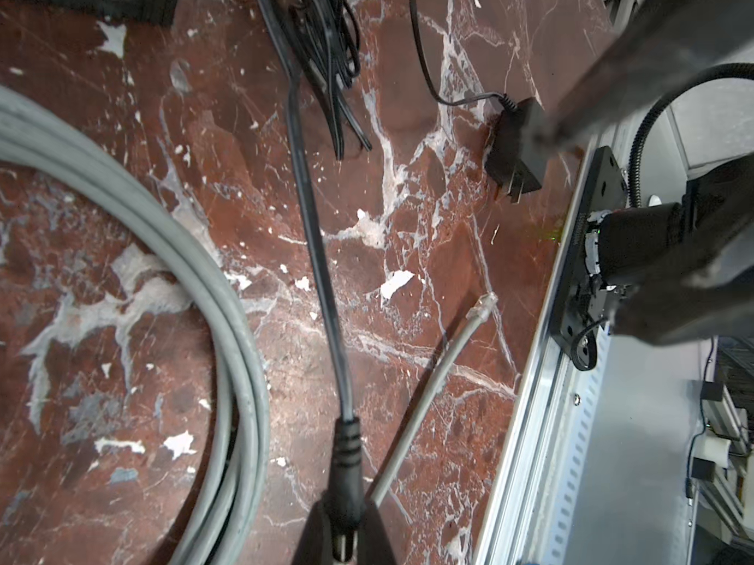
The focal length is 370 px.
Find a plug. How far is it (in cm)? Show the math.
Position in the image: (517, 159)
Endpoints: (492, 142), (547, 155)
Size in the image = sqrt((547 - 492)**2 + (155 - 142)**2) = 57 px
Real size ~ 4.0 cm
Distance = focal length * real size / size in the image = 370 * 4.0 / 57 = 26.0 cm
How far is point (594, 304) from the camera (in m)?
0.340
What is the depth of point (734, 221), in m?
0.083
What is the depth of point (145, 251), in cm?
13.9
